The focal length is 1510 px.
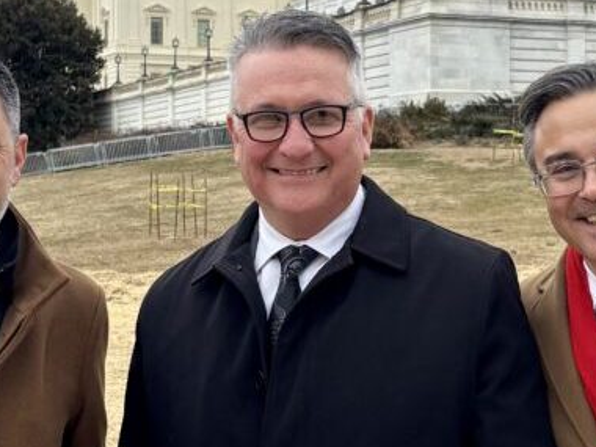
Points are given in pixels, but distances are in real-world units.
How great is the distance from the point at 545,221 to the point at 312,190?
27.2 meters

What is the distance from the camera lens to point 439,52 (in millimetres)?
56818

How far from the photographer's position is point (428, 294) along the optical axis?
4.93m

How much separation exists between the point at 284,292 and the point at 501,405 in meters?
0.81

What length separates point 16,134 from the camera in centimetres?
539

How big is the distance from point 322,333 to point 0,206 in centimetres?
120

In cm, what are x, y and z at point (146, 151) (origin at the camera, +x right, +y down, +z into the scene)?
(-549, -262, 5464)

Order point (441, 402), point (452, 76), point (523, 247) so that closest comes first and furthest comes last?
point (441, 402), point (523, 247), point (452, 76)

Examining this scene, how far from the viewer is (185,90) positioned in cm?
7556

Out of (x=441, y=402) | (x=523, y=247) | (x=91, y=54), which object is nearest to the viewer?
(x=441, y=402)

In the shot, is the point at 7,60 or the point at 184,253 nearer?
the point at 184,253

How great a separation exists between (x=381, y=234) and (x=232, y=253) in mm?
537

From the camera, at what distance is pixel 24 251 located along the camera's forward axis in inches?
205

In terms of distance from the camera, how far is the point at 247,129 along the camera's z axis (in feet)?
16.8

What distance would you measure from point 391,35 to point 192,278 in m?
54.8

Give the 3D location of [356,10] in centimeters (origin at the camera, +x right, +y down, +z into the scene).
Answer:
(252, -912, 6419)

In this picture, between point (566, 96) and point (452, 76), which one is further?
point (452, 76)

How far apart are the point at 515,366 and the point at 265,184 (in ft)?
3.36

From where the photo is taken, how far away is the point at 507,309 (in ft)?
16.2

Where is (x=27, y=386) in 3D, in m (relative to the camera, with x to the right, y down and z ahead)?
(-0.90, 0.54, 5.04)

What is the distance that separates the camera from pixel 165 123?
76.3 m

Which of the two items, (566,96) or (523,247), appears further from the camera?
(523,247)

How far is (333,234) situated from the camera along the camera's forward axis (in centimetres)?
511
